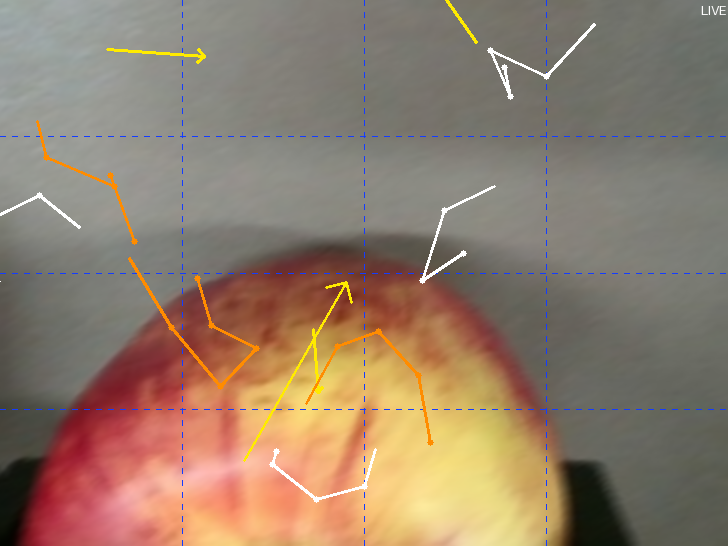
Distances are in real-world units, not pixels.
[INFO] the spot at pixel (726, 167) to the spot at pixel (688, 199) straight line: 8 mm
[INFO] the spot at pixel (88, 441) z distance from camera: 131 mm
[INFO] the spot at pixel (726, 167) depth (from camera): 174 mm
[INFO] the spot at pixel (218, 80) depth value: 171 mm
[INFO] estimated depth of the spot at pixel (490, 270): 179 mm
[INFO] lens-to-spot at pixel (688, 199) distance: 175 mm
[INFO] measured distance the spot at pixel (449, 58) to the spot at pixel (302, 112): 26 mm
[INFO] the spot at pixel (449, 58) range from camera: 170 mm
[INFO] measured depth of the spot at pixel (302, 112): 172 mm
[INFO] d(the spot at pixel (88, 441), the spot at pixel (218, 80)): 66 mm
